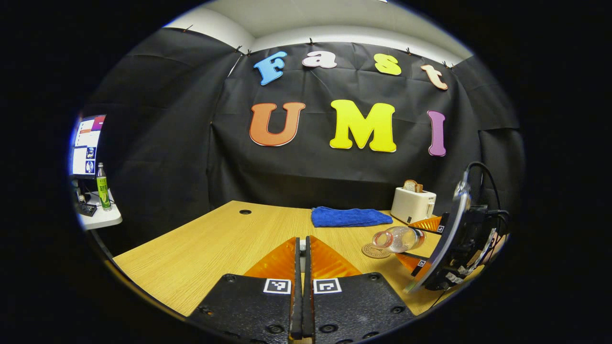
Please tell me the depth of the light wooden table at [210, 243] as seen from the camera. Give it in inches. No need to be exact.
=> 11 inches, roughly.
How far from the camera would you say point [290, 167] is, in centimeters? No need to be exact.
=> Somewhere near 68 centimeters.
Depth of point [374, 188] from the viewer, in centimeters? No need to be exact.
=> It's 64 centimeters away.
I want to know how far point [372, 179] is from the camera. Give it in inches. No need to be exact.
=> It's 25 inches away.
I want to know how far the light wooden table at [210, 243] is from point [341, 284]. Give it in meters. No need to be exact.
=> My estimate is 0.37 meters.
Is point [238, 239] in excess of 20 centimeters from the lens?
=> Yep.
